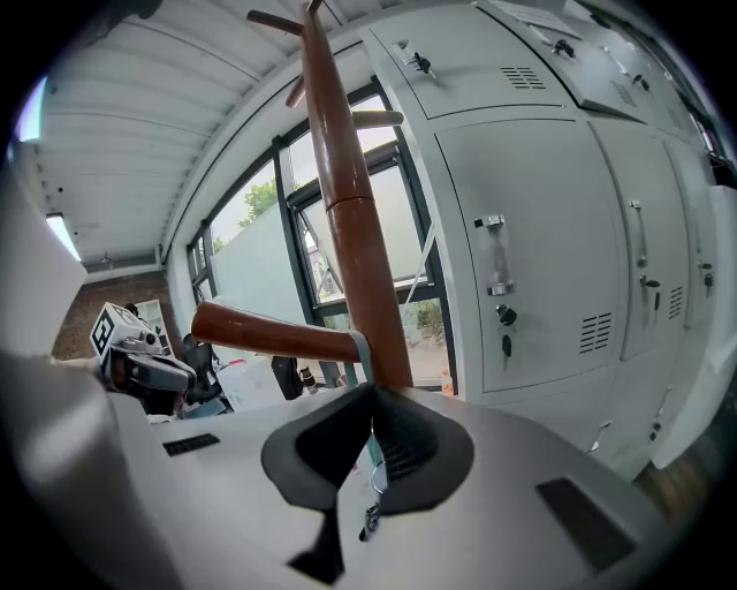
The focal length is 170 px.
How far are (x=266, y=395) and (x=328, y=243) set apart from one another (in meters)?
1.234

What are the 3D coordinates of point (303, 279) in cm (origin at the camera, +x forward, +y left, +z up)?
(126.2, 50.9, 13.3)

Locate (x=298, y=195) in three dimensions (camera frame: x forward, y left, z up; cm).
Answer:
(113.3, 53.5, 75.7)

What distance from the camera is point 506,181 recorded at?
0.590 feet

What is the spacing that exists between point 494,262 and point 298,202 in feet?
4.493

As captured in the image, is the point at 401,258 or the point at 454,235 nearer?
the point at 454,235

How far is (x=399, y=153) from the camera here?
2.782 ft

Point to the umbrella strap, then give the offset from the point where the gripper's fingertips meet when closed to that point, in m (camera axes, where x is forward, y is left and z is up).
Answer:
[361,346], offset (-0.001, -0.001, 0.022)

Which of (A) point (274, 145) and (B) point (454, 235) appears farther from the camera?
(A) point (274, 145)

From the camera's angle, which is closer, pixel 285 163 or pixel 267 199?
pixel 285 163

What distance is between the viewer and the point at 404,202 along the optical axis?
1.056 m

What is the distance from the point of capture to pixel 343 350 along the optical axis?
10.2cm

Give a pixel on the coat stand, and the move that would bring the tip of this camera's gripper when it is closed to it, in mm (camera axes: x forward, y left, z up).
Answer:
(351, 220), offset (-2, 5, 101)

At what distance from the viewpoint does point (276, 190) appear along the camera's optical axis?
119.3cm

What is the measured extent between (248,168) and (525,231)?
7.543 ft

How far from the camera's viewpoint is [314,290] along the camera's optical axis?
1.314 metres

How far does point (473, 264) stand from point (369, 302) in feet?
0.623

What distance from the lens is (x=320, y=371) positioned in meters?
1.451

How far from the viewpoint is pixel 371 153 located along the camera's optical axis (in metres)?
0.907
